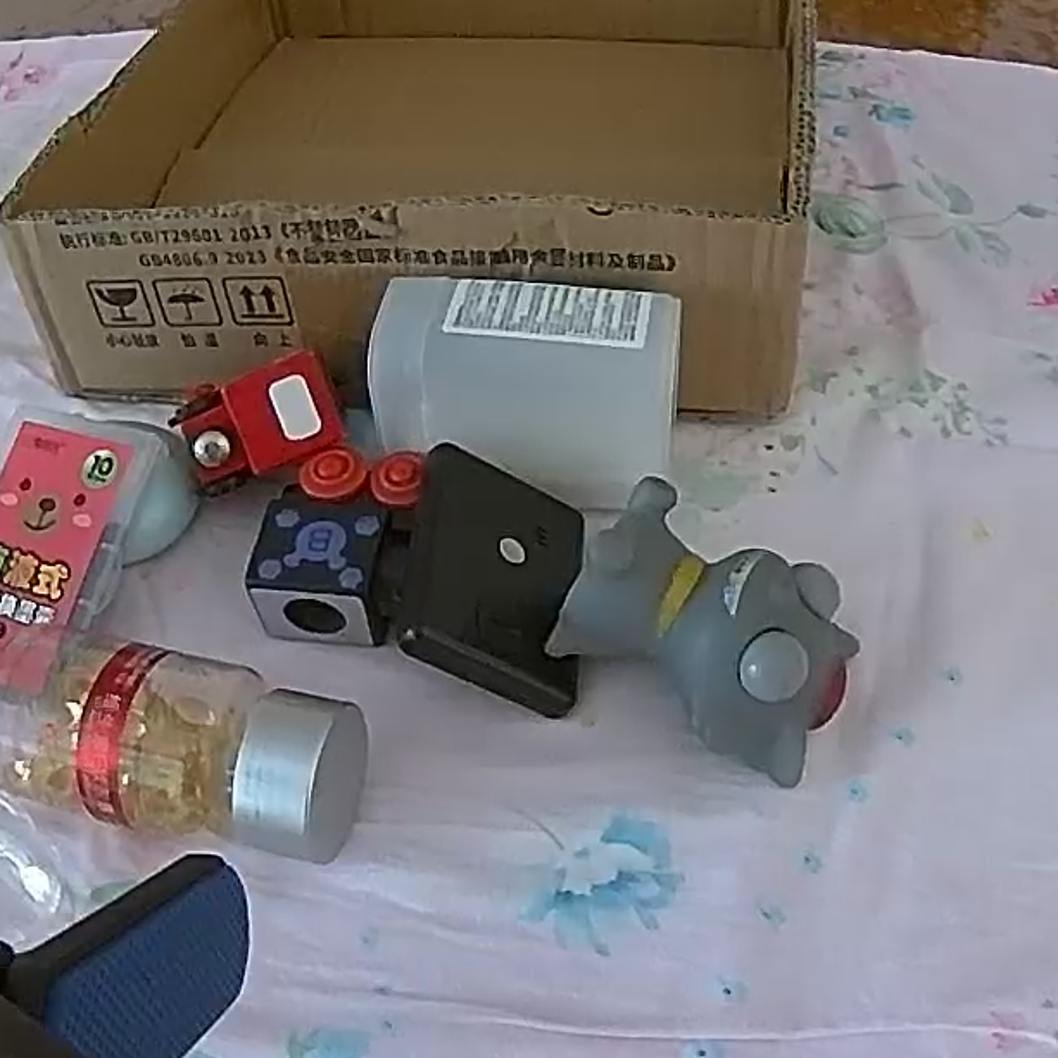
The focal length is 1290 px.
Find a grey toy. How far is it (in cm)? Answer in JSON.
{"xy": [741, 629], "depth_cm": 30.4}
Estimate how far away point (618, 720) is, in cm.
33.4
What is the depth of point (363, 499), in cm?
34.7
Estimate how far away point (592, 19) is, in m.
0.539
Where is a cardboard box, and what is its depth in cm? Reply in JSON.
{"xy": [549, 99], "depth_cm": 51.1}
